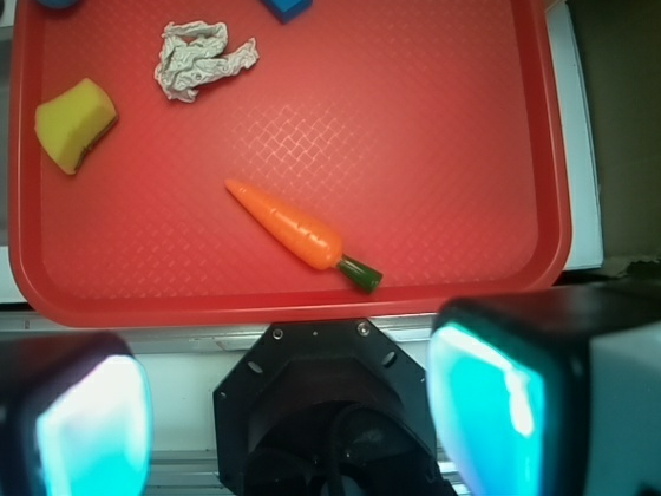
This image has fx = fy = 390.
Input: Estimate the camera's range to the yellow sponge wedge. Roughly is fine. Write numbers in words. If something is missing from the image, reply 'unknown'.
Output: Twenty-six centimetres.
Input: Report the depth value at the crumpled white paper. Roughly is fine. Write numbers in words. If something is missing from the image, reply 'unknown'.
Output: Twenty-seven centimetres.
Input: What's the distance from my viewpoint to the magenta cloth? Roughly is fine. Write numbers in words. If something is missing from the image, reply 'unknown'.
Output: unknown
